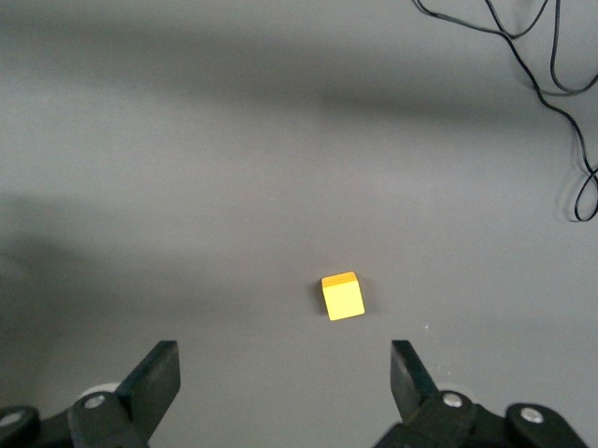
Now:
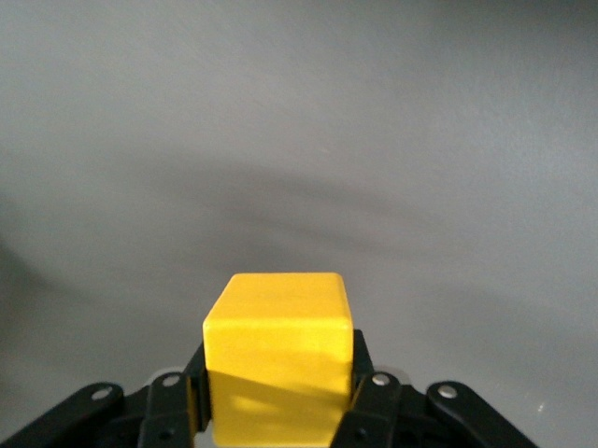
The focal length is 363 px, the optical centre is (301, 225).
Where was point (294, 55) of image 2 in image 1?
[244, 150]
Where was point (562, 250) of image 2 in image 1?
[410, 234]
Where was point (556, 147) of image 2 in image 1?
[393, 180]
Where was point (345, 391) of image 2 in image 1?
moved
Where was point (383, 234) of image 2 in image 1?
[314, 244]
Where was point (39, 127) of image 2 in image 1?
[68, 216]
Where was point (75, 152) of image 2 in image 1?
[98, 229]
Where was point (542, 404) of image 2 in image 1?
[425, 327]
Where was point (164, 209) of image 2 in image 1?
[170, 256]
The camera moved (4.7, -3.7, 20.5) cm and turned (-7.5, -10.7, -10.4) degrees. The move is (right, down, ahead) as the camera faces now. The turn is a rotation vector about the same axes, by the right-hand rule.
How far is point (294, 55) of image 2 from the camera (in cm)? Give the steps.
Match in image 1: (244, 150)
Lens distortion: small
With the camera's turn undone = (244, 150) rotated by (7.5, 10.7, 10.4) degrees = (330, 97)
Shift in y = 97 - 55 = 42 px
Pixels from centre = 97 - 225 = -128 px
Depth = (focal length * move down - pixels from centre * move ahead) / shift = (363 * (-3.7) - (-128) * 20.5) / 42 = (-1343.1 - (-2624)) / 42 = 1280.9 / 42 = 30.5 cm
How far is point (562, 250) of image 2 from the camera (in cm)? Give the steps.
Match in image 1: (410, 234)
Lens distortion: small
With the camera's turn undone = (410, 234) rotated by (7.5, 10.7, 10.4) degrees = (490, 213)
Shift in x = 490 - 562 = -72 px
Pixels from centre = 490 - 301 = 189 px
Depth = (focal length * move right - pixels from centre * move ahead) / shift = (363 * 4.7 - 189 * 20.5) / (-72) = (1706.1 - 3874.5) / (-72) = -2168.4 / (-72) = 30.1 cm
